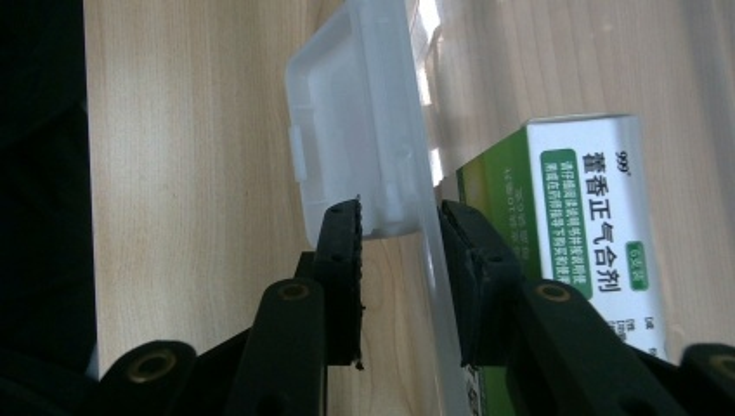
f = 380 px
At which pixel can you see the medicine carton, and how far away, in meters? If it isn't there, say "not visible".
(x=598, y=226), 0.091 m
